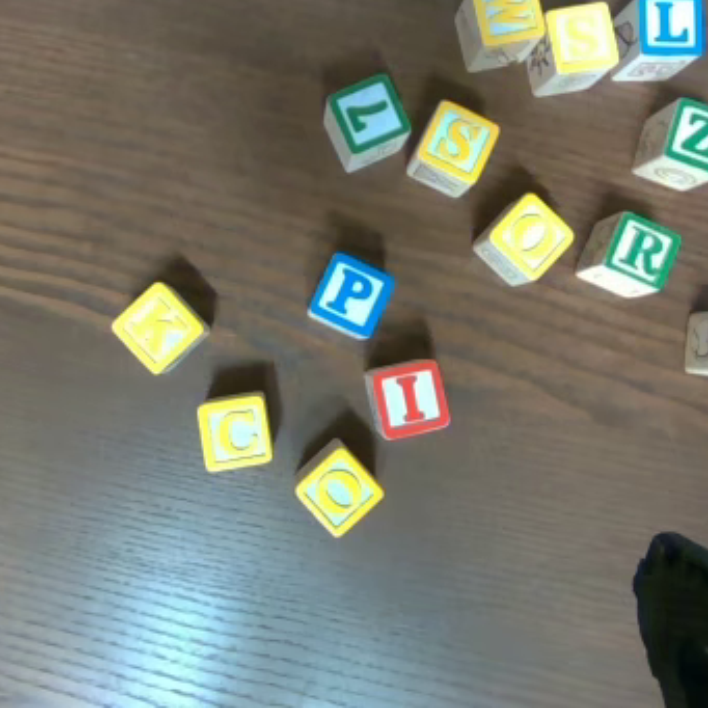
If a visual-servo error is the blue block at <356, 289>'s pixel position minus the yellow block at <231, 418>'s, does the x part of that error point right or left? right
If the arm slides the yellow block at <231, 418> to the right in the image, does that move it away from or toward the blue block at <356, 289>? toward
